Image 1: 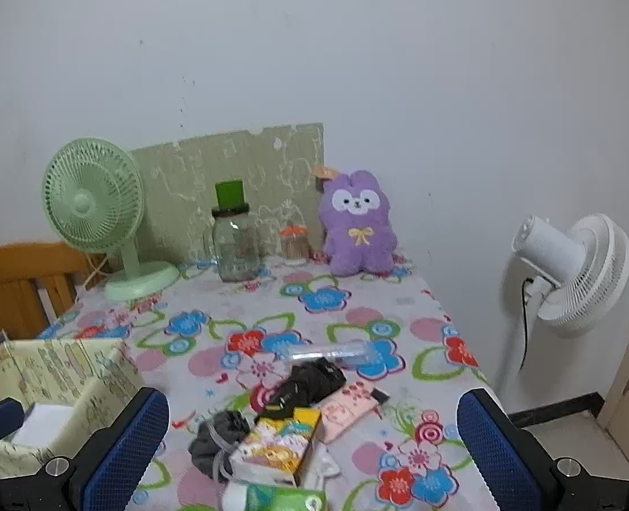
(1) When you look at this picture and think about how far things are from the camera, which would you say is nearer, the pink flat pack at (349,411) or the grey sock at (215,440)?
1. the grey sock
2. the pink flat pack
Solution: 1.
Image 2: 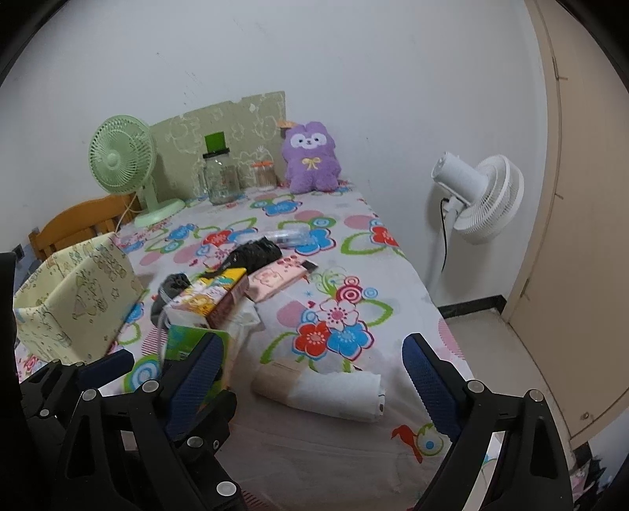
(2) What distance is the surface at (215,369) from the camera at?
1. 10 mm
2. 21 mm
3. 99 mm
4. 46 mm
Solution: 3.
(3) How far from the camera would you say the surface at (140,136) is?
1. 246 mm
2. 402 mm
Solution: 2.
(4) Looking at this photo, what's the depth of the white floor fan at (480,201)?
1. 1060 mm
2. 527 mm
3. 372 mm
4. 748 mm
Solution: 2.
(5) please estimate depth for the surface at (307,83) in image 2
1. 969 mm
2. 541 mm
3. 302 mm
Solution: 2.
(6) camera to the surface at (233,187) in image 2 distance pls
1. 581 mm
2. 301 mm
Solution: 1.
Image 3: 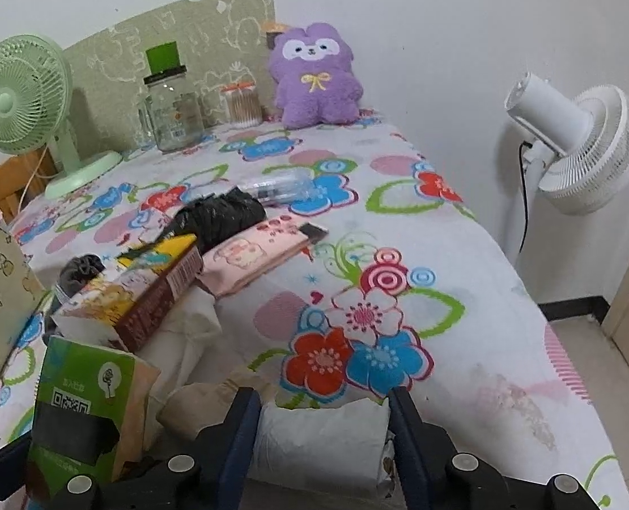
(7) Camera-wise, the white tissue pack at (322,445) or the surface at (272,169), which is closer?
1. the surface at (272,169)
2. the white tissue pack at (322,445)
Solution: 2.
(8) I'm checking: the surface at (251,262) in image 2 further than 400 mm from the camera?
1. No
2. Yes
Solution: 1.
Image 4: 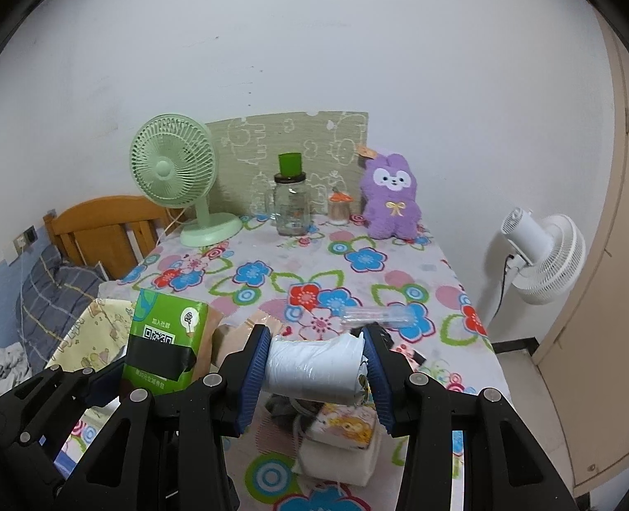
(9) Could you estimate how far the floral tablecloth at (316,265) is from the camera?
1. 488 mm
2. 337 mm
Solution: 1.
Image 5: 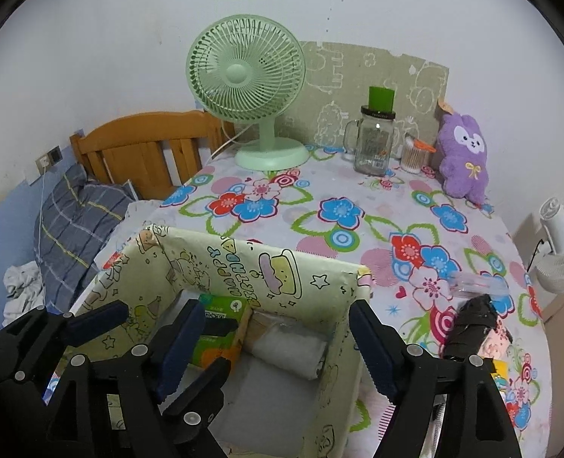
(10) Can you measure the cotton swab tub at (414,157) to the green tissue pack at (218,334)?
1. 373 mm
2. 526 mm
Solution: 2.
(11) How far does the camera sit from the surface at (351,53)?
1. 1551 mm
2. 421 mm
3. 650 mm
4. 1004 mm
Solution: 2.
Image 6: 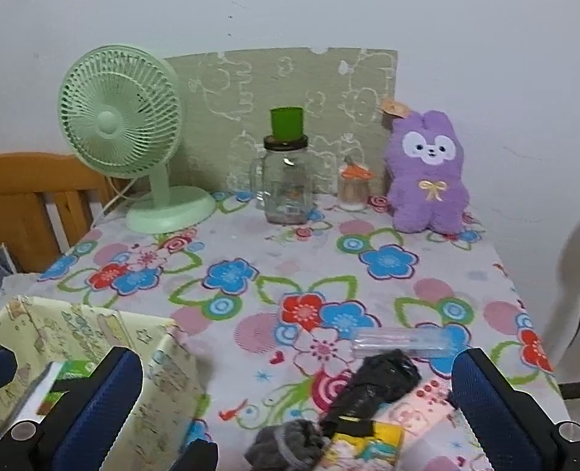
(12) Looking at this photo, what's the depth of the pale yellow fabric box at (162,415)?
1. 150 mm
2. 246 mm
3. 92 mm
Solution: 2.
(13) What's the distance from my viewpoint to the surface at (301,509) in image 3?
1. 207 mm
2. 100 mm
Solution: 2.
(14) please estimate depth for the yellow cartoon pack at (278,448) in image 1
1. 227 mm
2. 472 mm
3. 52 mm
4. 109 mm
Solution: 1.
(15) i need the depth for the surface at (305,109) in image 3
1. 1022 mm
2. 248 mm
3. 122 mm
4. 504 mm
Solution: 4.
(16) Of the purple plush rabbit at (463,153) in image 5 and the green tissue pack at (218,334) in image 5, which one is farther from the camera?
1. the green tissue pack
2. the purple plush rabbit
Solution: 2.
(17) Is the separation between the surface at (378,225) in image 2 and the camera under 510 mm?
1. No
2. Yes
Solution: 2.
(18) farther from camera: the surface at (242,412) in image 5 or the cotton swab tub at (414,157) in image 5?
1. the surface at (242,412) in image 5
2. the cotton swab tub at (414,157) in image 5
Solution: 2.
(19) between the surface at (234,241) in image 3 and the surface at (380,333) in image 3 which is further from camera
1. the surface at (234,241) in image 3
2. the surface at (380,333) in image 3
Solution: 1.
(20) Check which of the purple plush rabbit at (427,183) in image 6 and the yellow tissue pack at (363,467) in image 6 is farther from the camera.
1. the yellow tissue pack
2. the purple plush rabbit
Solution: 2.
